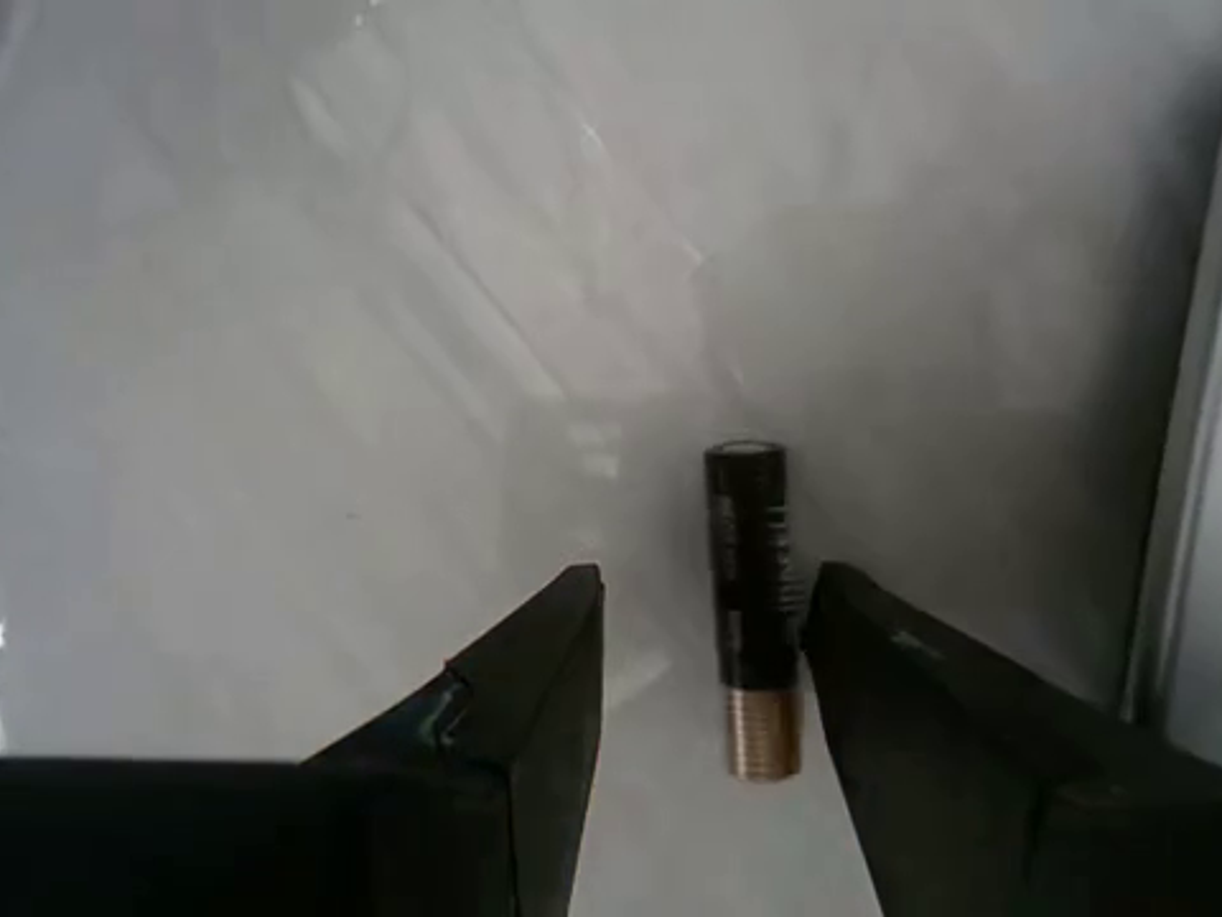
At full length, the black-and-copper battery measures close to 44 millimetres.
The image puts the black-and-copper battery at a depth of 102 millimetres.
